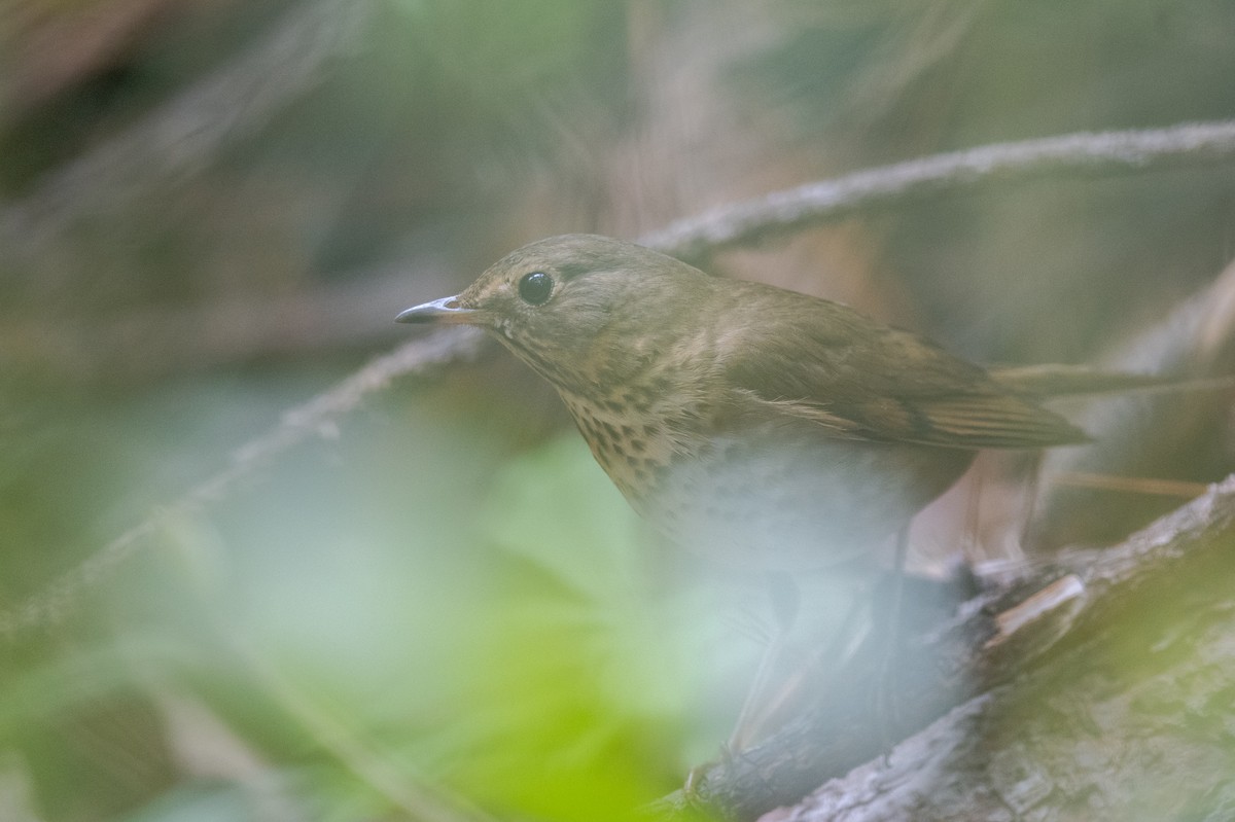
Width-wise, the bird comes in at 5.2 cm.
